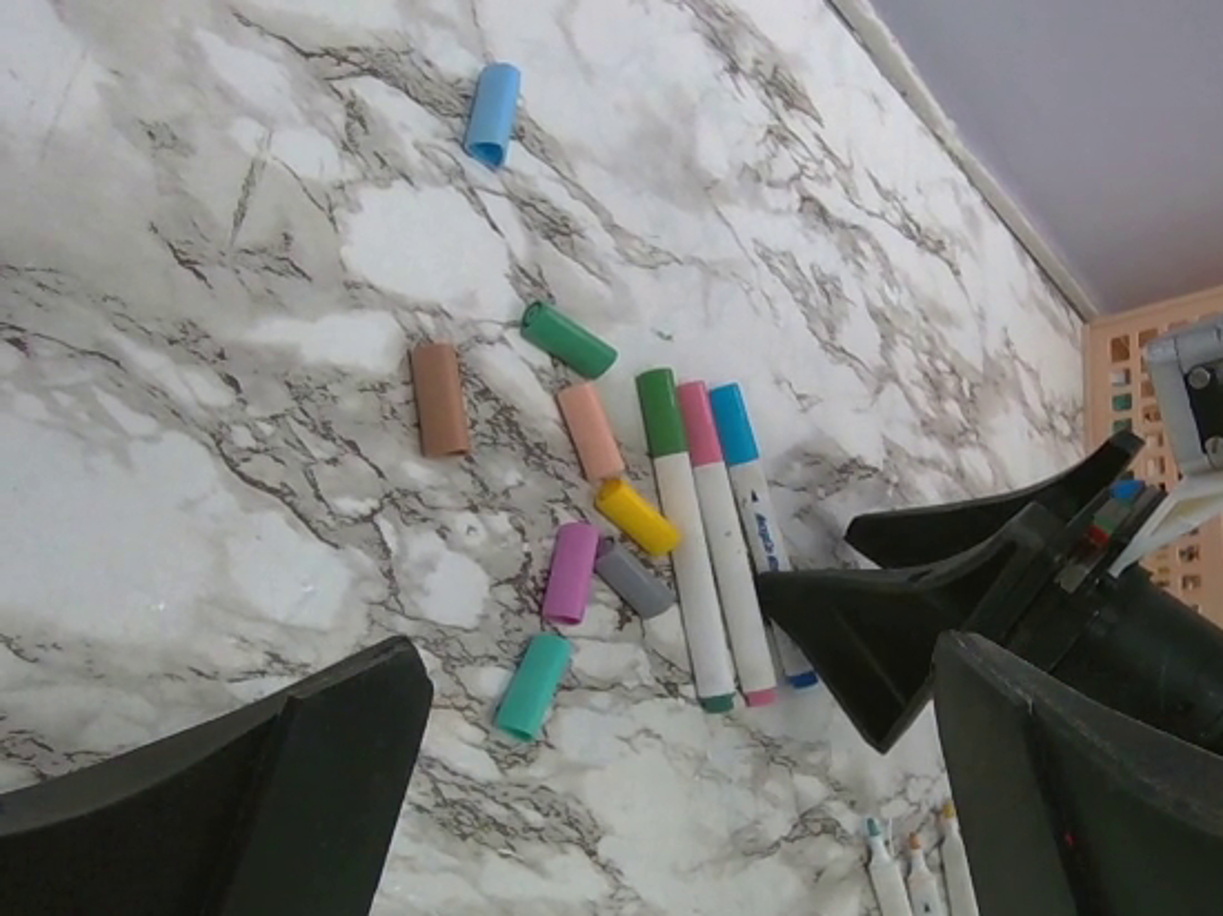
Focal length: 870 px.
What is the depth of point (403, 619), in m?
0.232
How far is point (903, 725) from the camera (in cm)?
29.6
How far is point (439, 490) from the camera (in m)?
0.243
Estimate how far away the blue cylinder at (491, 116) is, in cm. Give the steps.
Physical size ≈ 3.2 cm
Edge pixels: (482, 161), (503, 63)
Apparent size = √((503 − 482)² + (161 − 63)²) = 100 px
Depth = focal length × physical size ÷ apparent size = 870 × 3.2 ÷ 100 = 27.8 cm
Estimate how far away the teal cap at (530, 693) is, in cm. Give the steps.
Physical size ≈ 3.1 cm
Edge pixels: (511, 735), (558, 637)
Apparent size = √((558 − 511)² + (735 − 637)²) = 109 px
Depth = focal length × physical size ÷ apparent size = 870 × 3.1 ÷ 109 = 24.7 cm
